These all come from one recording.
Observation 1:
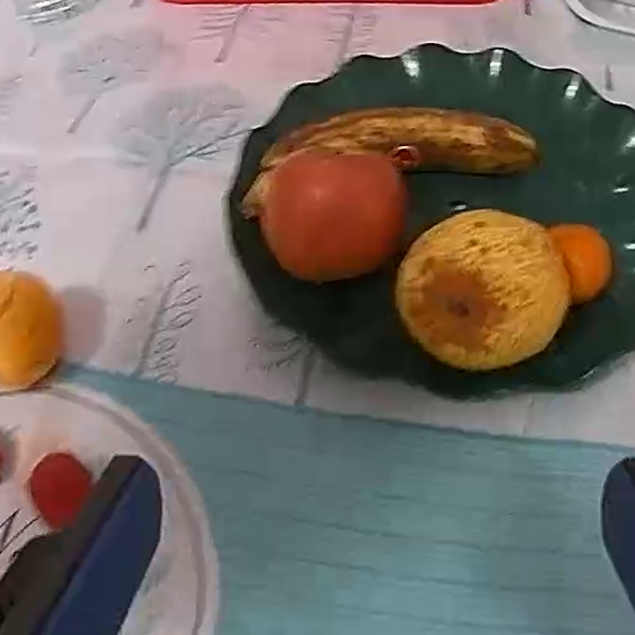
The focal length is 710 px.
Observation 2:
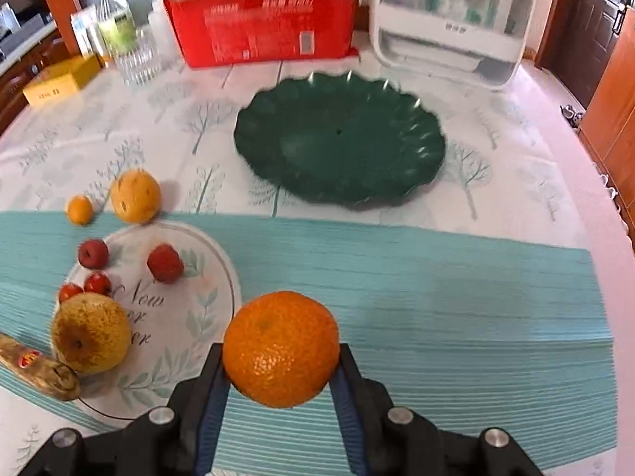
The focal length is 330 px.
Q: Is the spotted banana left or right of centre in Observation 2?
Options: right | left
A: left
